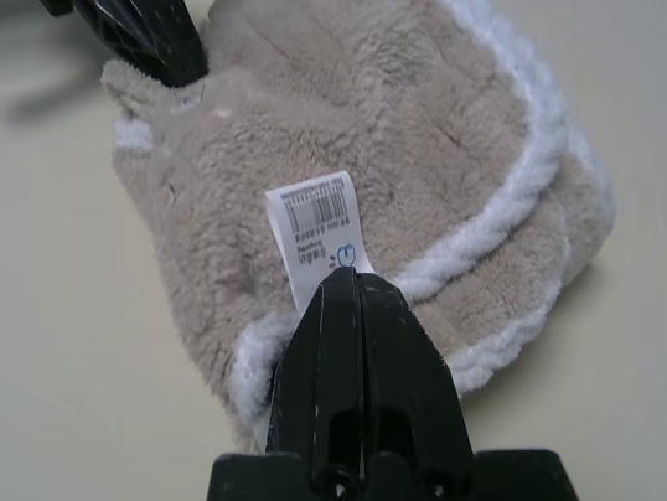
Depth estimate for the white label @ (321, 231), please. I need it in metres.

~0.133 metres.

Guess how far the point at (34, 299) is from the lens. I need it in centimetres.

~14.8 centimetres.

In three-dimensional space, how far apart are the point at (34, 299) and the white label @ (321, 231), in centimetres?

~9.6 centimetres.

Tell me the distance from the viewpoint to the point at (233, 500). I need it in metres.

~0.060 metres.

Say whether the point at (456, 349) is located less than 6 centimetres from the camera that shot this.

No.

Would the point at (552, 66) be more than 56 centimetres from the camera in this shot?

No.

